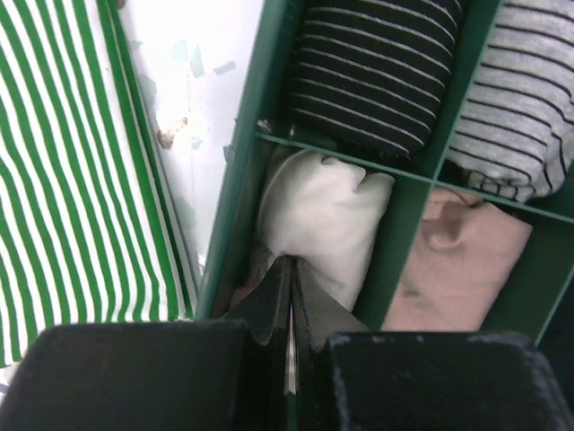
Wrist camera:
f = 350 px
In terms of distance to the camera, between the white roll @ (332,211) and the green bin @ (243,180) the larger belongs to the white roll.
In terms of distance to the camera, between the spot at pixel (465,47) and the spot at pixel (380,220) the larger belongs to the spot at pixel (380,220).
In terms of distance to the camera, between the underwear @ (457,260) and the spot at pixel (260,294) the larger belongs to the underwear @ (457,260).
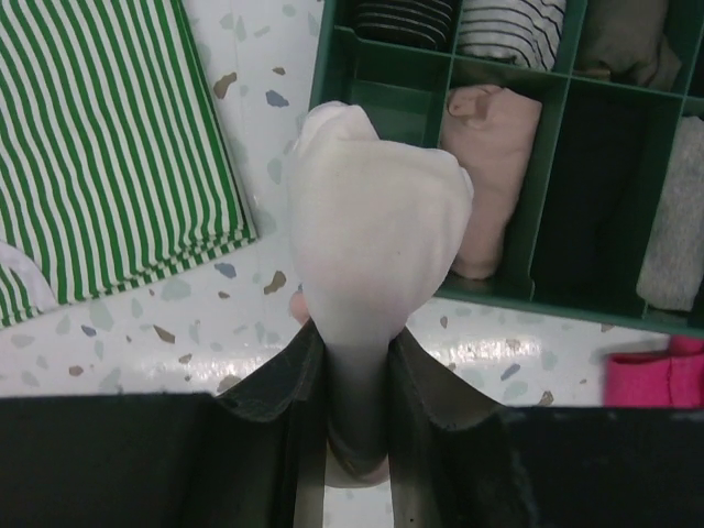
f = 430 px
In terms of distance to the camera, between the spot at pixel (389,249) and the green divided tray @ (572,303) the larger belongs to the green divided tray @ (572,303).
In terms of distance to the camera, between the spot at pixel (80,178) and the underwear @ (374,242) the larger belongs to the spot at pixel (80,178).
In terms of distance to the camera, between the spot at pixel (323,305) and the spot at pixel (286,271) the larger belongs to the spot at pixel (286,271).
